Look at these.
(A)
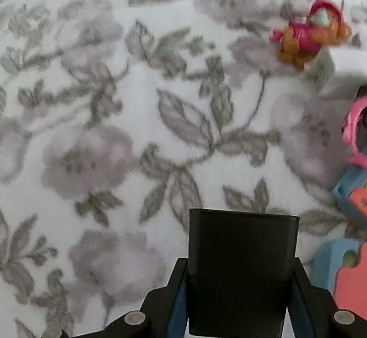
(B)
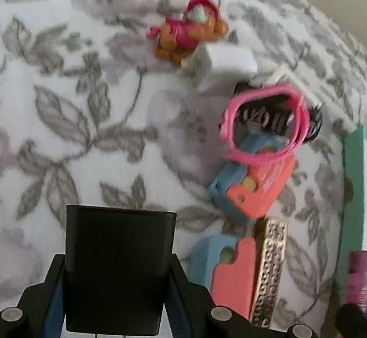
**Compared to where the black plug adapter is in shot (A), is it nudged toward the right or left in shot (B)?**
left

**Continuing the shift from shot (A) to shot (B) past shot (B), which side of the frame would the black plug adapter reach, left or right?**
left

